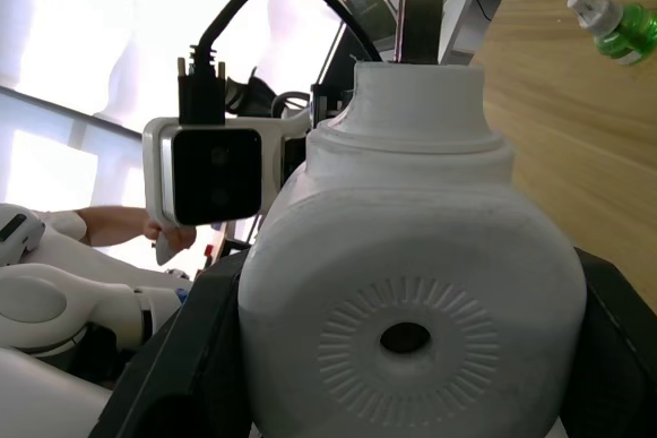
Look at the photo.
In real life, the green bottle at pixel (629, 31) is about 3.2 in long.
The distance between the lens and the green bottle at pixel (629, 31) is 13.9 in.
